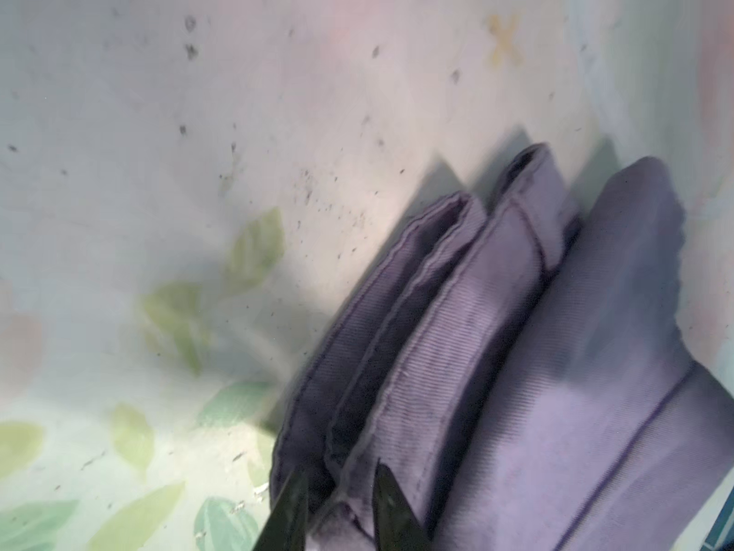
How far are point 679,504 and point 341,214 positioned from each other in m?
0.305

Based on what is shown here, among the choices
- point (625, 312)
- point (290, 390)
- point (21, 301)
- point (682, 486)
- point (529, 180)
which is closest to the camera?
point (21, 301)

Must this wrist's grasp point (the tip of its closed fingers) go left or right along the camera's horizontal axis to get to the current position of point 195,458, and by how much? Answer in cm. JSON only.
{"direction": "left", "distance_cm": 5.4}

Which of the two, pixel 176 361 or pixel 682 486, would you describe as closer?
pixel 176 361

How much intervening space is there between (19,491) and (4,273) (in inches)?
2.44

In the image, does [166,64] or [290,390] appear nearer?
[166,64]

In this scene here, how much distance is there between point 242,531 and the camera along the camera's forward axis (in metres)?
0.119

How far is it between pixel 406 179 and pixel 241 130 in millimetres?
63

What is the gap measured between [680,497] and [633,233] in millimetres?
202

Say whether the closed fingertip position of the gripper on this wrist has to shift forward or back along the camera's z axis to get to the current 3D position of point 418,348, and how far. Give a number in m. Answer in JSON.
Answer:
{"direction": "forward", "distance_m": 0.021}

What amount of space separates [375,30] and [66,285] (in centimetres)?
12.1

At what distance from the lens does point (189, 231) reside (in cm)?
9.1

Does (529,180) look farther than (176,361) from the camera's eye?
Yes

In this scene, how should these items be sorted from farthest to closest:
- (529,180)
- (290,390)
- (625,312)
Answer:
(625,312) > (529,180) > (290,390)

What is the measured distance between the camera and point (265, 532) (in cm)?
6.3

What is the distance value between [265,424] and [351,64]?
0.125 m

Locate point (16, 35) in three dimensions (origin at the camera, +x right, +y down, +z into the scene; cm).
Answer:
(-8.1, -5.2, 6.7)

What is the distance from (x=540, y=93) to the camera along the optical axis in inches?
5.99

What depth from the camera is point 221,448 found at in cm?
10.8

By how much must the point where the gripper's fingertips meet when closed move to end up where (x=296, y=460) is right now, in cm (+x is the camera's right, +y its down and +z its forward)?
(-1.9, 1.1, 2.0)

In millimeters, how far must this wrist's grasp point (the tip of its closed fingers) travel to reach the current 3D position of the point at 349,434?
26

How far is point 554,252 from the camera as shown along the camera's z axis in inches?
5.83

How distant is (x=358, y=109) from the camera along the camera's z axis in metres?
0.111

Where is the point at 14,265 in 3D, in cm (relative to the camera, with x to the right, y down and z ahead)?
(-9.2, -0.3, 7.3)

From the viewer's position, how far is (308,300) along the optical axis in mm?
114

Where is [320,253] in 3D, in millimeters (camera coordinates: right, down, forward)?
(-18, -7, 113)

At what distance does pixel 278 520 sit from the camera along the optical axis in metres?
0.066
